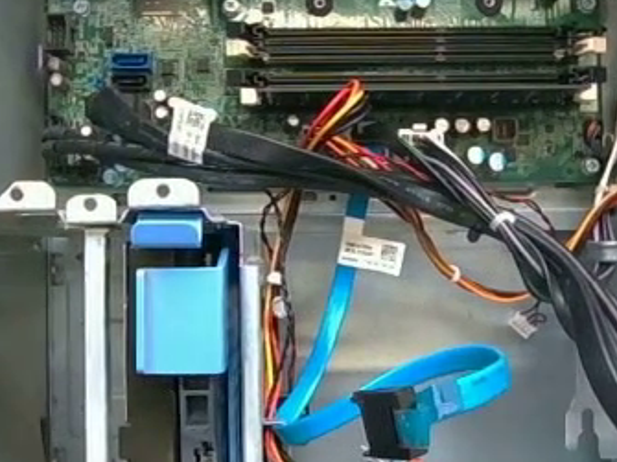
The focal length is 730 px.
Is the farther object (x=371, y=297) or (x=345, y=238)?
(x=371, y=297)

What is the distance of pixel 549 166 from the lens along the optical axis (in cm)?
32.2

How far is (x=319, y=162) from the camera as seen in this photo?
24.8 centimetres

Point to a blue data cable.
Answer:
[426,378]

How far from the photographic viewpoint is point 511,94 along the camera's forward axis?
301mm

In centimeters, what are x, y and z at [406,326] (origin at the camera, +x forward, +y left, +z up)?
(33.6, -4.5, -4.4)

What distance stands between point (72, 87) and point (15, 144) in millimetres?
50

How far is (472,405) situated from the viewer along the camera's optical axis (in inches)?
8.03

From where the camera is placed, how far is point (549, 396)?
1.102ft

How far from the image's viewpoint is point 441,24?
0.321 m

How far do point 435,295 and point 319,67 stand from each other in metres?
0.115

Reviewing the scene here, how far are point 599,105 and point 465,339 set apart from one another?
0.120 meters

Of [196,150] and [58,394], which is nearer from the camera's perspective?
[196,150]

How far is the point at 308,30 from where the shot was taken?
313 mm

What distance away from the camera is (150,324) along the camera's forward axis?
7.03 inches

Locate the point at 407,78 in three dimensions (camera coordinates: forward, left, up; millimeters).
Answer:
(313, -42, 65)

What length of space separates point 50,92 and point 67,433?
152mm

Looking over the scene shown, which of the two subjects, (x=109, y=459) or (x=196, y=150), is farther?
(x=196, y=150)
